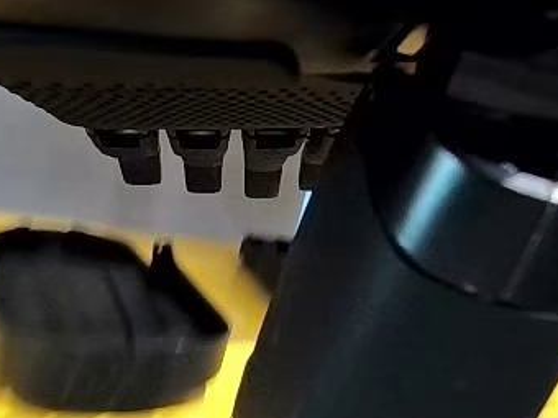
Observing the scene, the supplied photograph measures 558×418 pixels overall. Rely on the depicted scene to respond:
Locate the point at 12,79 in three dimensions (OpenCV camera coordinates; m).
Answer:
(-0.038, -0.019, 0.069)

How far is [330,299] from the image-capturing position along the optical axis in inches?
2.43

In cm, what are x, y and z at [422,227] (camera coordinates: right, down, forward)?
(1.5, 0.2, 5.4)

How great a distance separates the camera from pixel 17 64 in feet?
0.207

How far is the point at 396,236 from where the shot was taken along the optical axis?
5.5 centimetres

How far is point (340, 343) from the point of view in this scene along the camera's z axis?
0.060 metres

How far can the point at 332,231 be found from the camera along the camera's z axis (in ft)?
0.207

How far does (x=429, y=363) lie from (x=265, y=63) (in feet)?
0.135

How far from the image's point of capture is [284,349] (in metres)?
0.069

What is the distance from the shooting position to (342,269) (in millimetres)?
61

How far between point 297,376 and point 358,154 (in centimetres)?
3.0

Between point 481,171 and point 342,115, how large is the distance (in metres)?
0.042

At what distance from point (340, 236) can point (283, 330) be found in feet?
0.057

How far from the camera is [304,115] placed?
0.288 ft

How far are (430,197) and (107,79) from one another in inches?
1.83

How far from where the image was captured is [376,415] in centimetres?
6.1

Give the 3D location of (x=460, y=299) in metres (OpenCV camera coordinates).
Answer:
(0.019, 0.010, 0.055)

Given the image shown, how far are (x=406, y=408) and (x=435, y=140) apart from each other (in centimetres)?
3.2
